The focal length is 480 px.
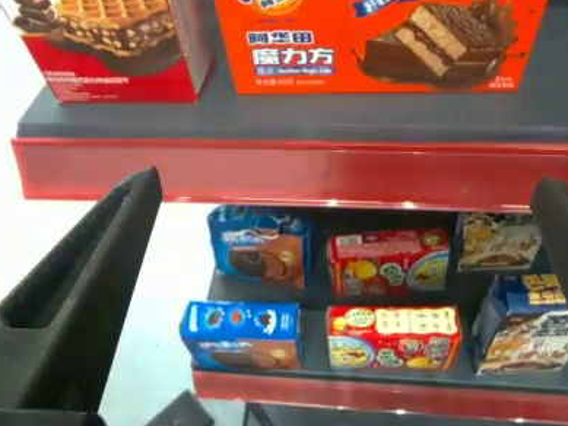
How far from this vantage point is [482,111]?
0.27 m

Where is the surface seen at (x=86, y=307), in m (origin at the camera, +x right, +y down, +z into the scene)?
(-0.036, 0.017, 0.090)

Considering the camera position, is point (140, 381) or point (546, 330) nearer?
point (546, 330)

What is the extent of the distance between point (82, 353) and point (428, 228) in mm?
537

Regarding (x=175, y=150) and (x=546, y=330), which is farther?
(x=546, y=330)

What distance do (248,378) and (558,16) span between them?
1.581 ft

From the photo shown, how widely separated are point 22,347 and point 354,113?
22.7 cm

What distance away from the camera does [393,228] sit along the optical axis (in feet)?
1.94

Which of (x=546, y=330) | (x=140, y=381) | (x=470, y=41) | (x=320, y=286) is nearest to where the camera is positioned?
(x=470, y=41)

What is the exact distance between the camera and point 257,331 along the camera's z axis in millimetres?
543

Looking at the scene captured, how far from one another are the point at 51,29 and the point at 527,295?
44.9 centimetres

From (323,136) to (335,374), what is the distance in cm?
38.1

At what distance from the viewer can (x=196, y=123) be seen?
286 mm

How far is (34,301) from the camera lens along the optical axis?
0.289ft

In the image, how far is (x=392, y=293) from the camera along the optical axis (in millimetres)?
619

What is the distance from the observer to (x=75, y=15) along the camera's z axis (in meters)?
0.27

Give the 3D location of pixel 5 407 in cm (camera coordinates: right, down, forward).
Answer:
(-3.9, 2.7, 7.0)

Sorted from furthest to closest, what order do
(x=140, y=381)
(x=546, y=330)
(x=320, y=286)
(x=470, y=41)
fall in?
(x=140, y=381) > (x=320, y=286) > (x=546, y=330) > (x=470, y=41)

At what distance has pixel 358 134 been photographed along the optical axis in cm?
26.8

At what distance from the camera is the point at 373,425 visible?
34.49 inches

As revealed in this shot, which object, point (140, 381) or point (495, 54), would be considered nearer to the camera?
point (495, 54)

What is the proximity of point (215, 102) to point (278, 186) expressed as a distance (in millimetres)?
64

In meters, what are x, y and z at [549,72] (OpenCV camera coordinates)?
(0.162, -0.086, 0.287)
